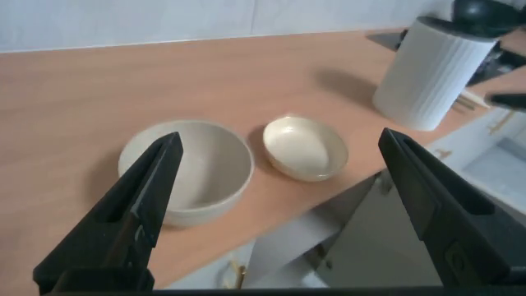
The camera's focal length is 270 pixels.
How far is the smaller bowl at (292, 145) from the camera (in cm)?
42.8
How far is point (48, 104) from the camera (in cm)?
43.3
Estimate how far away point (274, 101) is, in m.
0.564
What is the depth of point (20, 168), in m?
0.325
